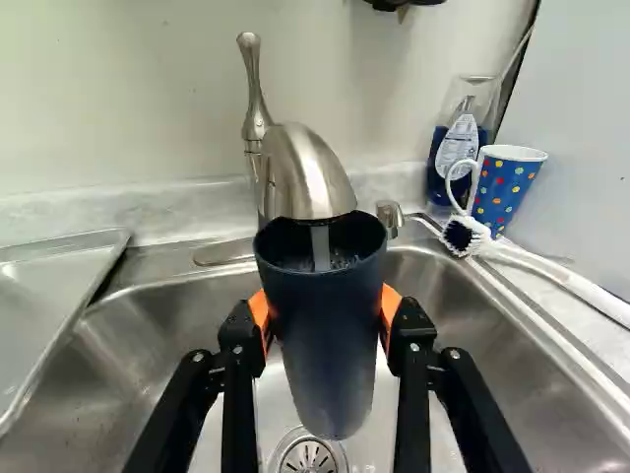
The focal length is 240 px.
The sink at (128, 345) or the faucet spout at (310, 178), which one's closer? The nearer one is the faucet spout.
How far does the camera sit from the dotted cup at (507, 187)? 34.9 centimeters or so.
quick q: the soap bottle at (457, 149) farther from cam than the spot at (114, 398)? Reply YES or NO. YES
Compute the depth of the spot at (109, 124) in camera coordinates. That's 34.1 centimeters.
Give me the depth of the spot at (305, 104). Roughly 38.6 centimeters from the viewpoint.
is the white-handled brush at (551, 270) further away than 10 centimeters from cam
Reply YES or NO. YES
